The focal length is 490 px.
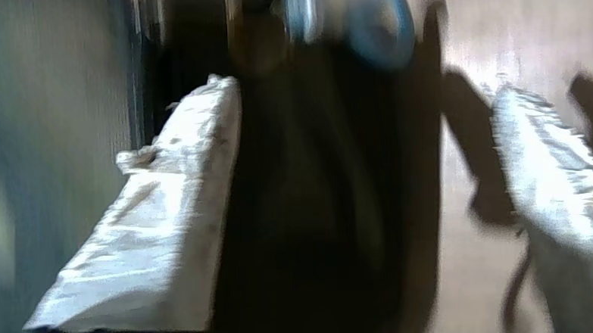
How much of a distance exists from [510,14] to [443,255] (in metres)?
0.14

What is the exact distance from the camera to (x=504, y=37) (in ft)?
0.82

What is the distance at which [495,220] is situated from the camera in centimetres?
26.7

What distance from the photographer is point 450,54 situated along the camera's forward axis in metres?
0.27

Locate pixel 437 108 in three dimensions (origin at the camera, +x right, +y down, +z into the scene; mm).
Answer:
(80, -32, 271)

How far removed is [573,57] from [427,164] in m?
0.09

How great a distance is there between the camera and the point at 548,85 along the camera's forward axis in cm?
24.4

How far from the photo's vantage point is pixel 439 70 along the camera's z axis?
0.883 ft

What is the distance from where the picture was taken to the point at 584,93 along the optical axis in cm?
23.7

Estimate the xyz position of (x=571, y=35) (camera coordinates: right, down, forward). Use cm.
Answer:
(13.9, -6.6, 23.5)

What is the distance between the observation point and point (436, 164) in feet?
0.91

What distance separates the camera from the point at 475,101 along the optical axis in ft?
0.86

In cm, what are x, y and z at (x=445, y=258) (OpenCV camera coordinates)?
(8.6, 5.3, 28.2)

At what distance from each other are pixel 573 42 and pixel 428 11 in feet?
0.25

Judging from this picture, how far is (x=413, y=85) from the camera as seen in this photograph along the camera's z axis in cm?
27.4
